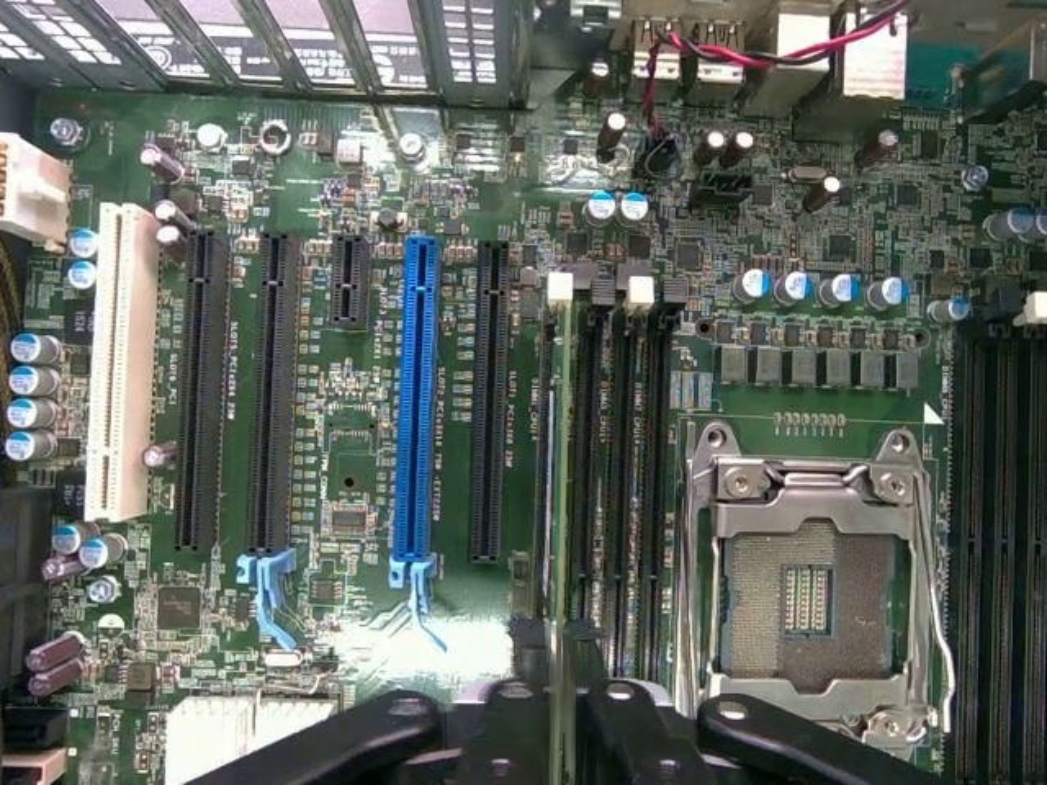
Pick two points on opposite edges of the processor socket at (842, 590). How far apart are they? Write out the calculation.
Physical size ≈ 7.8 cm
Edge pixels: (677, 583), (937, 595)
Size in pixels = √((937 − 677)² + (595 − 583)²) = 260 px
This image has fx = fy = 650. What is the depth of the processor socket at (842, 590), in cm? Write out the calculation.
Depth = focal length × physical size ÷ size in pixels = 650 × 7.8 ÷ 260 = 19.5 cm
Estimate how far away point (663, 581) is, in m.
0.188
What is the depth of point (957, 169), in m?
0.196
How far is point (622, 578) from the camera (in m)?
0.187
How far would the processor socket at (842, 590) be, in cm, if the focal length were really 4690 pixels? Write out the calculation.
Depth = focal length × physical size ÷ size in pixels = 4690 × 7.8 ÷ 260 = 140.7 cm
